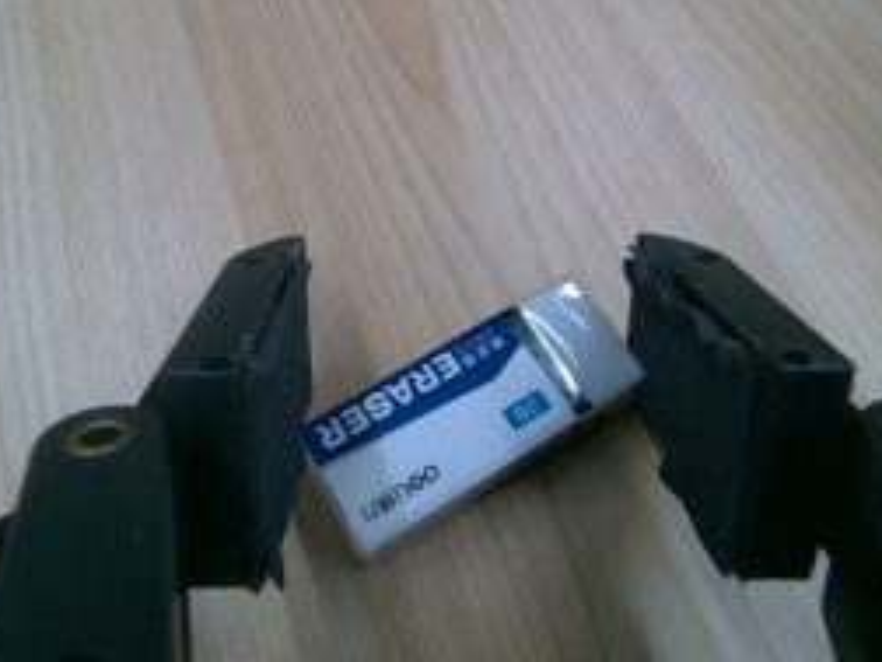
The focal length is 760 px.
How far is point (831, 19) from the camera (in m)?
0.145
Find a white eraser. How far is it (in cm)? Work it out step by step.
Location: (463, 408)
Endpoints: (327, 500), (609, 323)
Size in the image = √((609 − 327)² + (500 − 323)²) = 333 px
Real size ≈ 4.0 cm
Depth = focal length × real size ÷ size in the image = 760 × 4.0 ÷ 333 = 9.1 cm
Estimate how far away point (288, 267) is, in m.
0.087
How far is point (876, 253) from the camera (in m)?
0.120
